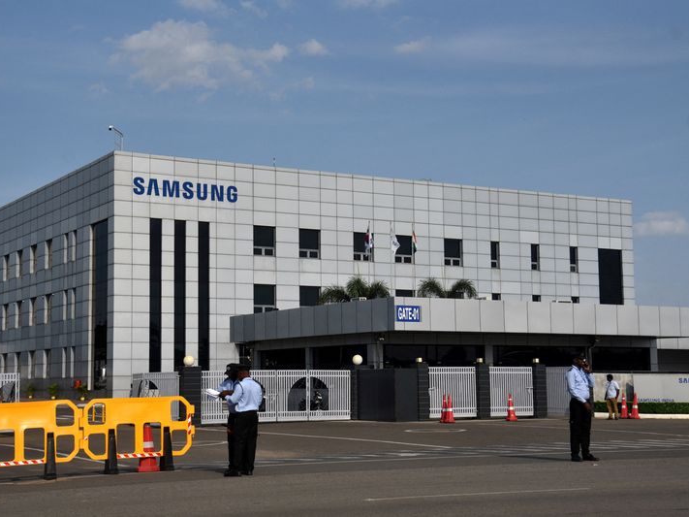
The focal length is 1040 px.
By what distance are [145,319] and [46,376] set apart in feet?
36.0

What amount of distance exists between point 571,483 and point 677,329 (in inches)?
1643

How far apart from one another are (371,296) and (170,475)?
130ft

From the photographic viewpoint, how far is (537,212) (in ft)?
226

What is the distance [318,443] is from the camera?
87.6 ft

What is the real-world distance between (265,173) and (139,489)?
152ft

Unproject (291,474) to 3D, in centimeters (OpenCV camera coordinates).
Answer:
(-89, 361, 1730)

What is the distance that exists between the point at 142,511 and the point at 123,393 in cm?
4446

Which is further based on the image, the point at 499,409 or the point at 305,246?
the point at 305,246

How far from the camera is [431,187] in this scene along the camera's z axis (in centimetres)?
6570

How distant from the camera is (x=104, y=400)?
62.1 ft

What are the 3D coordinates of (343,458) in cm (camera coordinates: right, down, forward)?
(-2, 411, 2133)

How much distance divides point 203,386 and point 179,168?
22.4m

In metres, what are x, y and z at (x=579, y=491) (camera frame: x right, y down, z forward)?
(3.16, 3.13, 13.99)

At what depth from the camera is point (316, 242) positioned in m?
62.2

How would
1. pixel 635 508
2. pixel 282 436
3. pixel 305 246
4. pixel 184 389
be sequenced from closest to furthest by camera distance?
pixel 635 508 → pixel 282 436 → pixel 184 389 → pixel 305 246

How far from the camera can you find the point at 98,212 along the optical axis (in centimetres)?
5811

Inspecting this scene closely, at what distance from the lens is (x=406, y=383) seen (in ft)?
126

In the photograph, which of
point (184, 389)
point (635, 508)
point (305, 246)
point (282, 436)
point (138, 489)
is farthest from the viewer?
point (305, 246)

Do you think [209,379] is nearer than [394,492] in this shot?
No

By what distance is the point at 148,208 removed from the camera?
188 ft

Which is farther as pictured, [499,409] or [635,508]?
[499,409]

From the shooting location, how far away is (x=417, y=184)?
65.3 meters
